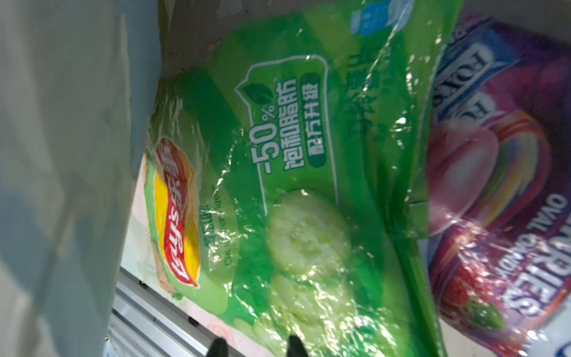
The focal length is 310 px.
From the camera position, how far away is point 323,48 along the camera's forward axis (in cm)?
13.2

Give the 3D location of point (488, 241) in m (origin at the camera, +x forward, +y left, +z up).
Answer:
(0.134, -0.078, -0.023)

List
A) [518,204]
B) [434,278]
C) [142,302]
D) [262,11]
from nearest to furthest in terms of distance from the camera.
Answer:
[518,204], [434,278], [262,11], [142,302]

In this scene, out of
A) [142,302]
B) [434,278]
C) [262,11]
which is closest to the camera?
[434,278]

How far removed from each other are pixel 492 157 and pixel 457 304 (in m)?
0.06

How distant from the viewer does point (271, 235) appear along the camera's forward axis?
142 mm

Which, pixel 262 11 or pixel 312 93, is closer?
pixel 312 93

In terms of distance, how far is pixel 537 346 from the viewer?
0.14 m

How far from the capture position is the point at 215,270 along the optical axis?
0.16m

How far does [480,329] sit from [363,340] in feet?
0.18

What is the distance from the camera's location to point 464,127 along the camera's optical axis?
13.4 centimetres

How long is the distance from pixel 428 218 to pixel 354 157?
4.1cm

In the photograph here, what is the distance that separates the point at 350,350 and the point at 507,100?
0.355 ft

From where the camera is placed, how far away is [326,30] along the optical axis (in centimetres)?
13.1

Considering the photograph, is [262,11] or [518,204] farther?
[262,11]

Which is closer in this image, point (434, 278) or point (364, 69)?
point (364, 69)

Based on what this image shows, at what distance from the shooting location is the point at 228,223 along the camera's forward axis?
0.15 m

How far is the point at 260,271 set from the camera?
14.7 centimetres

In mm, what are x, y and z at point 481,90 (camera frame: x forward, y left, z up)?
(131, -74, 32)

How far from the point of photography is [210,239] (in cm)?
15.7

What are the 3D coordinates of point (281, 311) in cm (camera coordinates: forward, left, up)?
(14.5, 0.2, -5.6)

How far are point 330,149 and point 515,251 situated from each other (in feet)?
0.25

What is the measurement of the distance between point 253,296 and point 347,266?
4.8 centimetres
